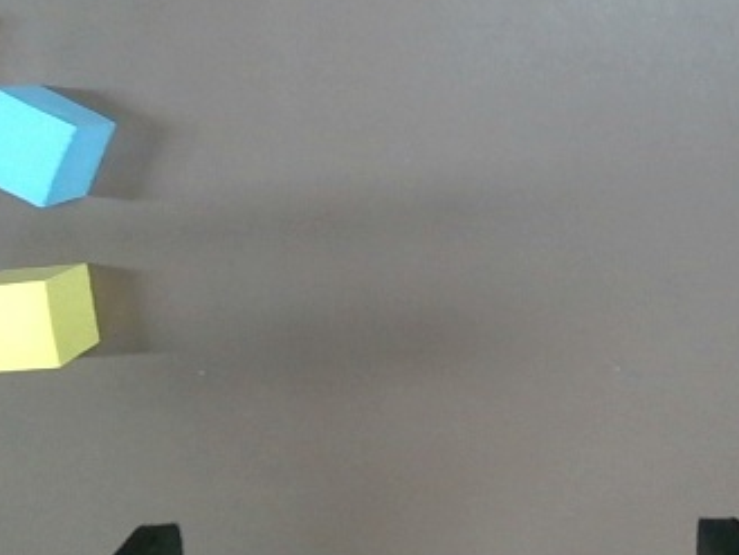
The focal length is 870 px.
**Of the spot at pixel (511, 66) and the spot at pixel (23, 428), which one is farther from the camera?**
The spot at pixel (23, 428).

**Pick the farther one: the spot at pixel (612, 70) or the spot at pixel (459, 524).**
The spot at pixel (459, 524).

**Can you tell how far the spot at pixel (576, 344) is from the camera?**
Roughly 24.7 in.

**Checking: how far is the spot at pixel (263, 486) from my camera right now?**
Roughly 27.1 in.

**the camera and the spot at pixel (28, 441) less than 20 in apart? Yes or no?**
No.

